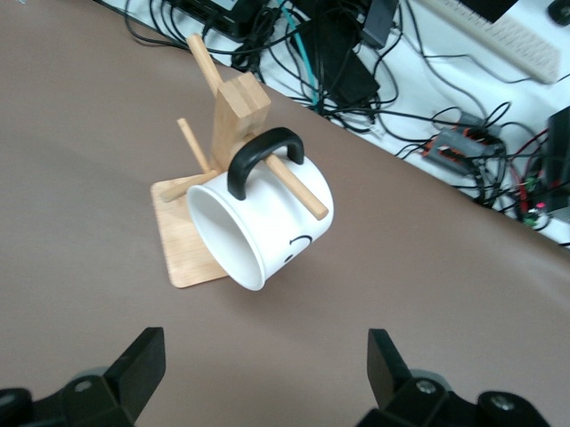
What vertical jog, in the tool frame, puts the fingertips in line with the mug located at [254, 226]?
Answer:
5.0 centimeters up
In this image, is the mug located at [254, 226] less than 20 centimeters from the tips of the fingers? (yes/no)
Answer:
Yes
